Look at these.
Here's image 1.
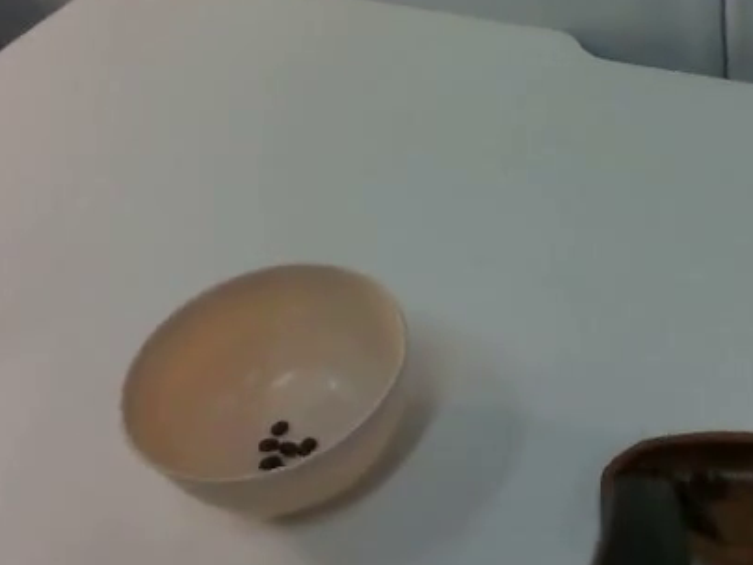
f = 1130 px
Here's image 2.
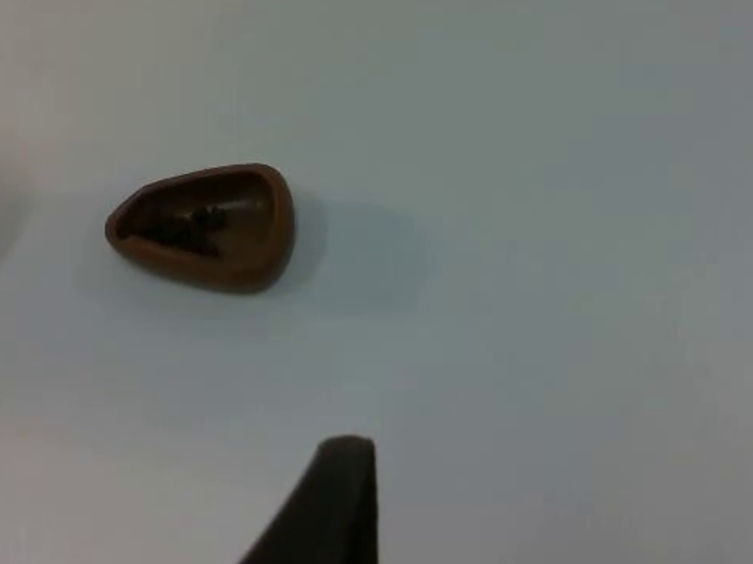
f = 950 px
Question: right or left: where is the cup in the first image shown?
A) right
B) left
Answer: A

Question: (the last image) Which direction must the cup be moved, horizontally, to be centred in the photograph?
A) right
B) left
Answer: A

